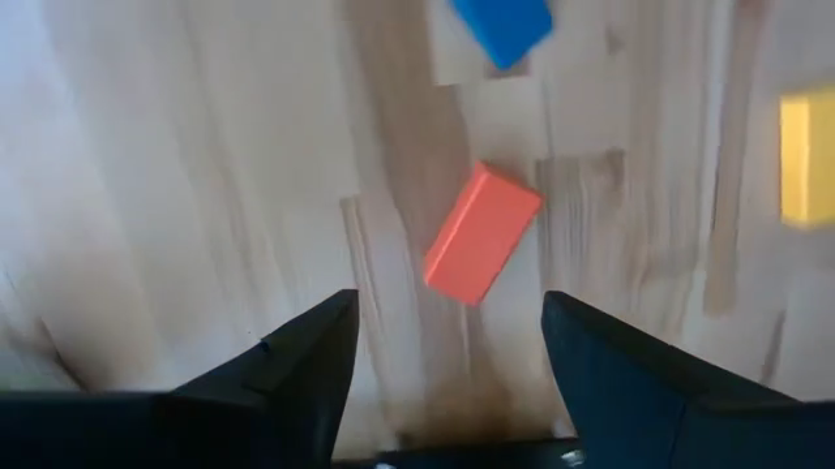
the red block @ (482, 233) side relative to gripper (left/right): right
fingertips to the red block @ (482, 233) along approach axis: 8.7 cm
